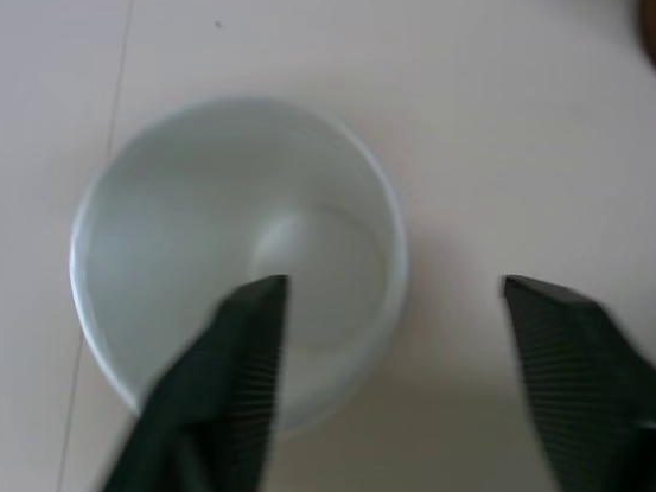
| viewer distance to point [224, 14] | 232mm. |
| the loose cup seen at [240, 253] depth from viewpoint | 177mm. |
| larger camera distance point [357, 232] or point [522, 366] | Point [357, 232]. |
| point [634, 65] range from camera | 177mm. |
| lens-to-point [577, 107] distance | 178mm. |
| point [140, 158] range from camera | 124mm. |
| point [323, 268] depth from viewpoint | 178mm. |
